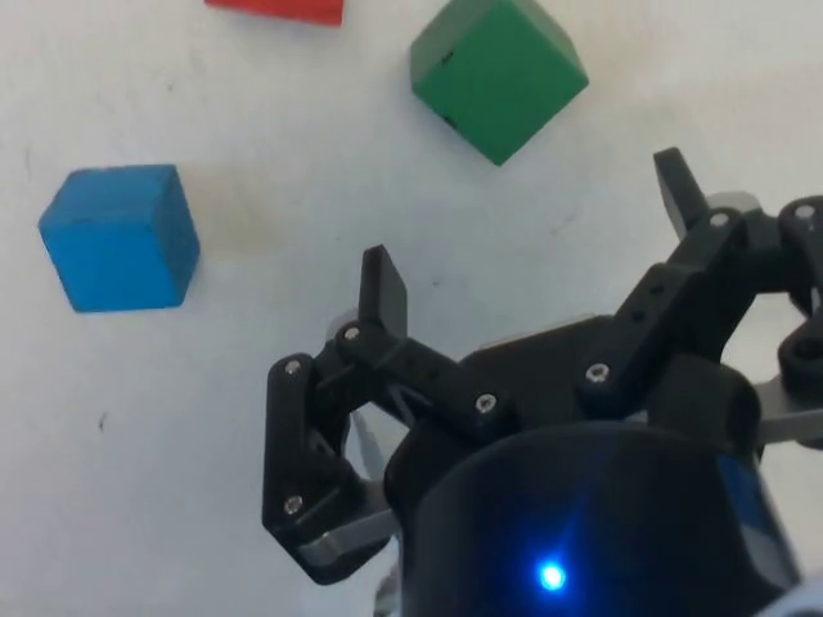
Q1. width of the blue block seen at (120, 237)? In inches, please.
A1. 2.8in

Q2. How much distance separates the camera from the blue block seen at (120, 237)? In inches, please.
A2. 13.5in

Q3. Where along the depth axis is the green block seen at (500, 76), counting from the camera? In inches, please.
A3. 11.9in

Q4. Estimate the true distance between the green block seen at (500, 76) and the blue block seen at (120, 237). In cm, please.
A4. 17.6cm

